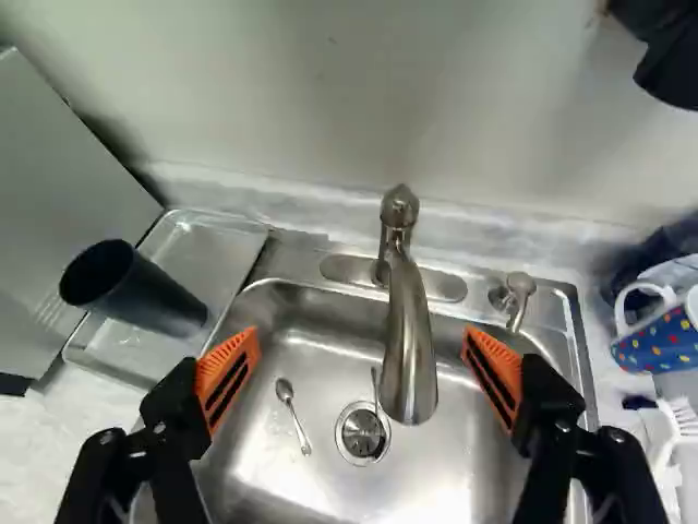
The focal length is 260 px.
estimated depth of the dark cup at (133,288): 30.4 centimetres
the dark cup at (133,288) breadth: 8.7 centimetres
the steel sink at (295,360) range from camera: 60.4 centimetres
